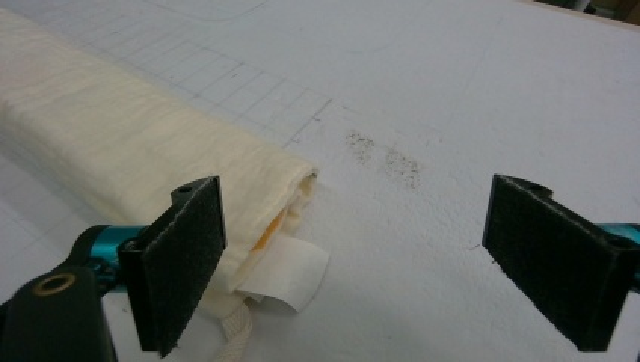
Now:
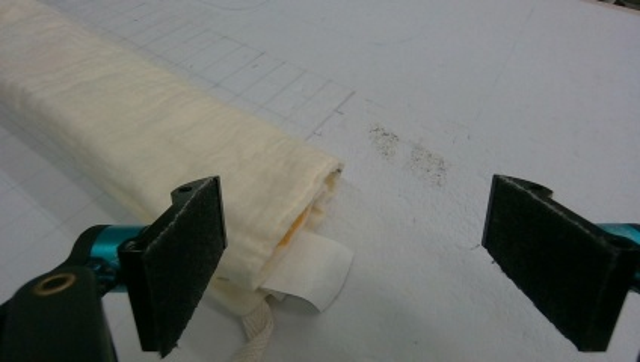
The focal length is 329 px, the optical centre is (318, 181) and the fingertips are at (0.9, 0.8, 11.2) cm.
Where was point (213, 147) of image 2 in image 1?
[192, 156]
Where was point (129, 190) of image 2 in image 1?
[109, 200]
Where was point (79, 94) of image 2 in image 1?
[60, 106]
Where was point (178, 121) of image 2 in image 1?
[158, 131]
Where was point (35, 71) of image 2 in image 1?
[17, 84]
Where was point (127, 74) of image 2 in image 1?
[108, 86]
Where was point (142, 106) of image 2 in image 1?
[122, 117]
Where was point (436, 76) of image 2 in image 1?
[410, 82]
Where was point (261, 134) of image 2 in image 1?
[239, 143]
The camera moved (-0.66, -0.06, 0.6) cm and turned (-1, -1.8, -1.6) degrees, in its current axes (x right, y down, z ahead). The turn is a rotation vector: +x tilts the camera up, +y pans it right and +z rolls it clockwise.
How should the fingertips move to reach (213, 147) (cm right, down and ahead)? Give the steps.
Same point in image 1: (192, 156)
Lens distortion: small
Corrected for the turn = (192, 156) rotated by (1, 1.8, 1.6) degrees = (204, 147)
Shift in x = 204 - 213 = -9 px, too small to triangulate
Depth ≈ 15.5 cm
Right of the camera = (x - centre x) * depth / focal length = (213 - 318) * 15.5 / 329 = -4.9 cm
Down from the camera = (y - centre y) * depth / focal length = (147 - 181) * 15.5 / 329 = -1.6 cm
From the fingertips = (right, down, depth) - fingertips = (-4.9, -1.6, 15.5) - (0.9, 0.8, 11.2) = (-5.8, -2.4, 4.3) cm
Between the fingers? no
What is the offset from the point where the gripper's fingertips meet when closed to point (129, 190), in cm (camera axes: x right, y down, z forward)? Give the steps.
Same point in image 1: (109, 200)
Lens distortion: small
Corrected for the turn = (109, 200) rotated by (1, 1.8, 1.6) degrees = (123, 188)
Shift in x = 123 - 129 = -6 px, too small to triangulate
Depth ≈ 13.9 cm
Right of the camera = (x - centre x) * depth / focal length = (129 - 318) * 13.9 / 329 = -8.0 cm
Down from the camera = (y - centre y) * depth / focal length = (190 - 181) * 13.9 / 329 = 0.4 cm
From the fingertips = (right, down, depth) - fingertips = (-8.0, 0.4, 13.9) - (0.9, 0.8, 11.2) = (-8.9, -0.4, 2.7) cm
Between the fingers? no
